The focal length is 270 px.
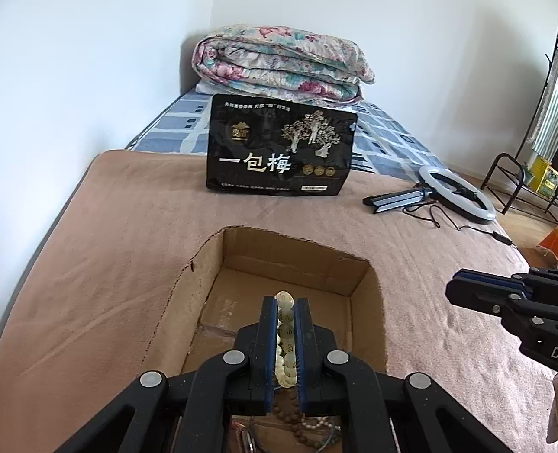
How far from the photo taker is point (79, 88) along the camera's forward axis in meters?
0.30

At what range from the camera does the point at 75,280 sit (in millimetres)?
237

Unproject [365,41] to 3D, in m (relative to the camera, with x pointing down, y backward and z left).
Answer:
(-1.065, -1.200, -0.486)

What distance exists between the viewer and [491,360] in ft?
0.78

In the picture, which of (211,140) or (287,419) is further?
(211,140)

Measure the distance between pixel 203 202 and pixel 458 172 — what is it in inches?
82.94

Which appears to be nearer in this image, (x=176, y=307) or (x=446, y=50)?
(x=176, y=307)

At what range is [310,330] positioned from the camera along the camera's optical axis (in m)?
0.09

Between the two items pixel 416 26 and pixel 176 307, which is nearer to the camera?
pixel 176 307

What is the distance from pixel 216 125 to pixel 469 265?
477 millimetres

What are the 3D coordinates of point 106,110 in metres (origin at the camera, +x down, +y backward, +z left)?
(-0.237, -0.417, 0.347)

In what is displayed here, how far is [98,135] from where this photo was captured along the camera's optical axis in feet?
1.35

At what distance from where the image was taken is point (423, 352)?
247 mm

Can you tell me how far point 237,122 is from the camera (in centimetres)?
36.1

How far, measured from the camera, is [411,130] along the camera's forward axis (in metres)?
1.58

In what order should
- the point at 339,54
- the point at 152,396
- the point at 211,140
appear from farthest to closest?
1. the point at 339,54
2. the point at 211,140
3. the point at 152,396

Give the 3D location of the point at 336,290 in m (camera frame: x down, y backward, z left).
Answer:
(0.071, -0.290, -0.065)

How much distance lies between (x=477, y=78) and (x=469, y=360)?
1.98m

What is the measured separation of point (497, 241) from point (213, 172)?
626 millimetres

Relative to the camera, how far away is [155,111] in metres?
0.70

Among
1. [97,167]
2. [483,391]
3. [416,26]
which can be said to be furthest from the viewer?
[416,26]

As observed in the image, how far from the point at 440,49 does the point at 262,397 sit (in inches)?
75.63

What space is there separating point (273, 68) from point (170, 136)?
0.56 meters
